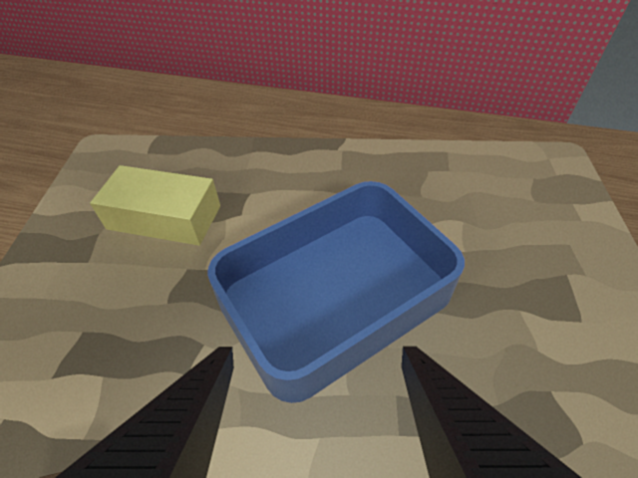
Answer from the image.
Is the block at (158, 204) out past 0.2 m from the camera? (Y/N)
Y
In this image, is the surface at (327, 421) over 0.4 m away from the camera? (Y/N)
N
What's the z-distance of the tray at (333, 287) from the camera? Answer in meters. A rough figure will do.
about 0.32 m
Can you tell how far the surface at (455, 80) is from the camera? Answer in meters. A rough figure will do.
about 0.69 m
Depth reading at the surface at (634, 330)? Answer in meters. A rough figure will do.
about 0.30 m
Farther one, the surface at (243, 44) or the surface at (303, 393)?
the surface at (243, 44)
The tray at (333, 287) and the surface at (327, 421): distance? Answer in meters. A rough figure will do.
about 0.10 m
